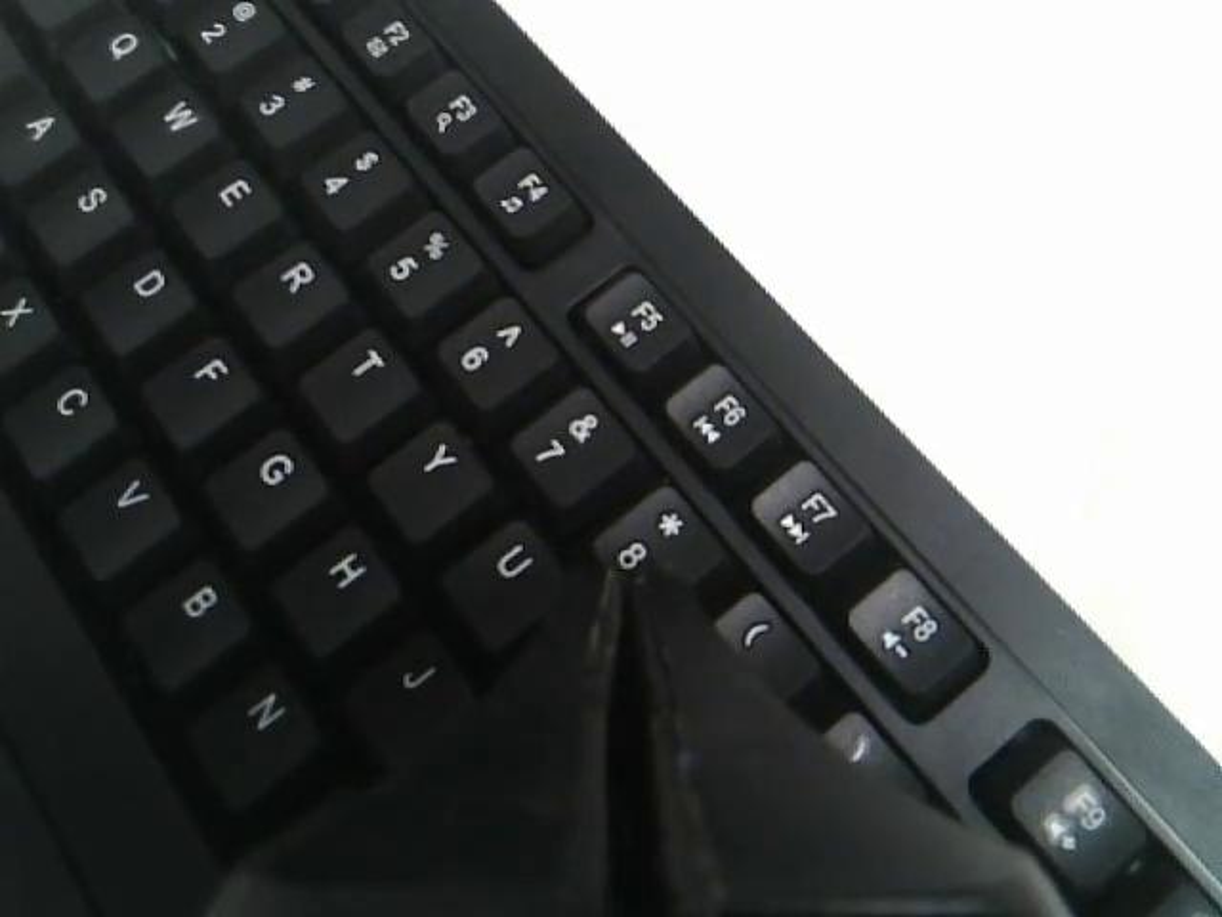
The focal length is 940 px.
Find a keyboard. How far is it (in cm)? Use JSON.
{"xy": [375, 352], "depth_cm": 14.1}
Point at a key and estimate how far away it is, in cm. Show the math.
Pixel: (503, 587)
Opposite edges: (462, 621), (551, 551)
Size in the image = sqrt((551 - 462)^2 + (621 - 551)^2) = 113 px
Physical size ≈ 1.5 cm
Distance = focal length * physical size / size in the image = 940 * 1.5 / 113 = 12.5 cm
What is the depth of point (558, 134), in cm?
15.3
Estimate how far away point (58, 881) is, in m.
0.123
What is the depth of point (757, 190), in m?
0.171
